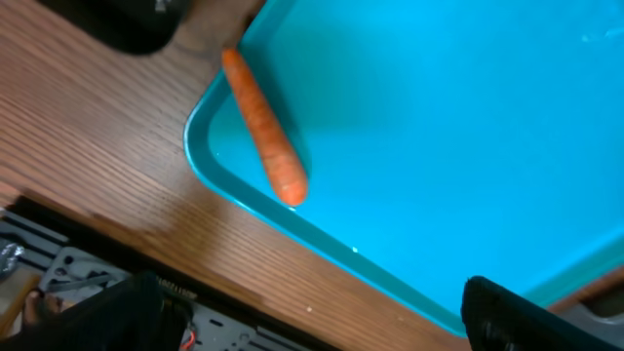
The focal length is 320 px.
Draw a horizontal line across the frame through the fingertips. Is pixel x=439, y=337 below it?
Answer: Yes.
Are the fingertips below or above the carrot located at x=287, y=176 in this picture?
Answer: Below.
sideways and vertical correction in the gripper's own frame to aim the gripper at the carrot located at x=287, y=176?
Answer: 1.8 centimetres to the left and 3.1 centimetres down.
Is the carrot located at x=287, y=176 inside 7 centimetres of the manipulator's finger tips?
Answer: No.
